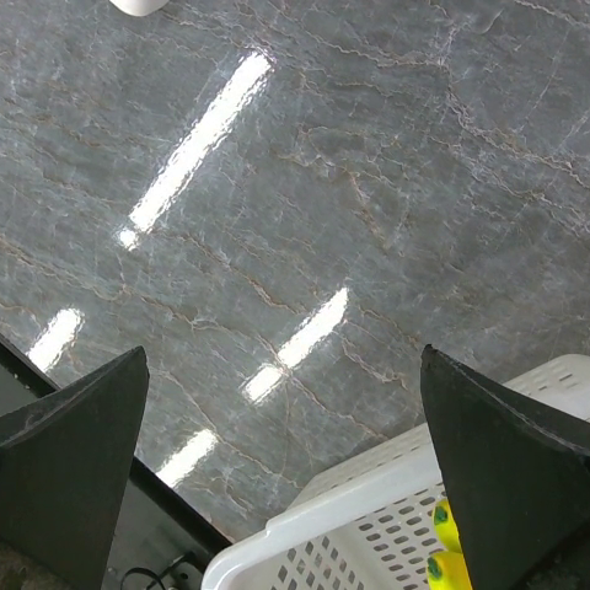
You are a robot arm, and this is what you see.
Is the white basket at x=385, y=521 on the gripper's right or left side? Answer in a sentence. From the hand's current position, the white basket at x=385, y=521 is to the right.
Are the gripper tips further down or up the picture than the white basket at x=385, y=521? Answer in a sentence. The gripper tips are further up in the picture.
